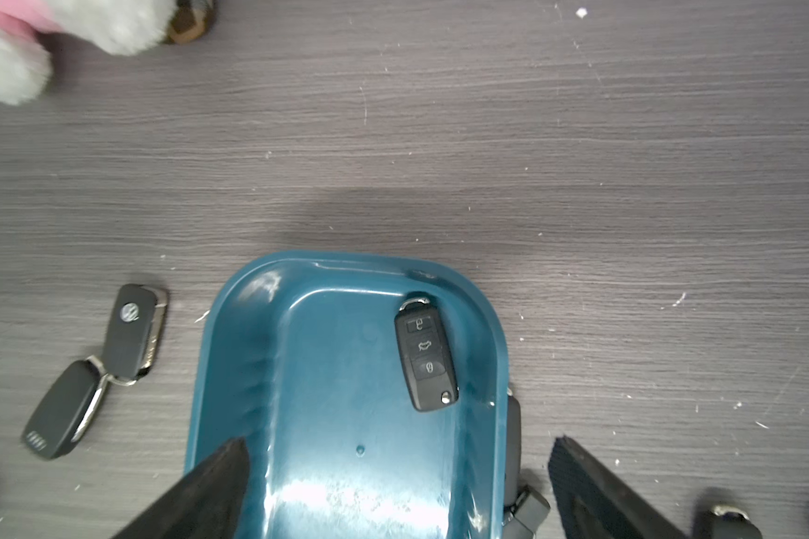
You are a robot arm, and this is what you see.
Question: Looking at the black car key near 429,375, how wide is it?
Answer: roughly 3.1 centimeters

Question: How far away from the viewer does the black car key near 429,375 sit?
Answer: It's about 20.2 centimeters away.

